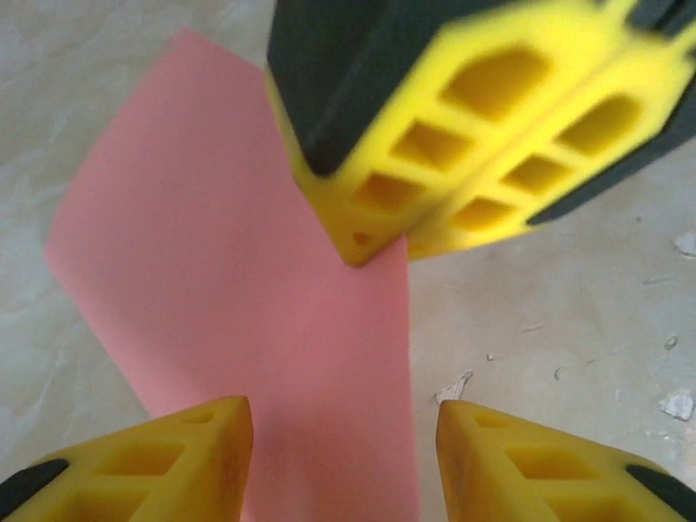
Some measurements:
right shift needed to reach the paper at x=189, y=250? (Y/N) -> N
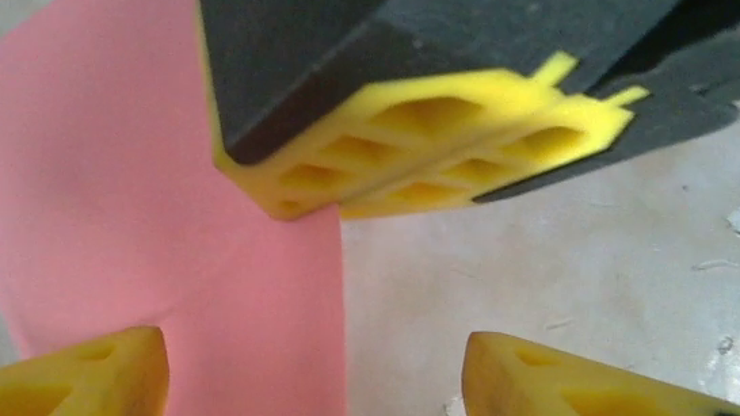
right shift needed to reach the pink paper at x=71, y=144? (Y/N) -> N
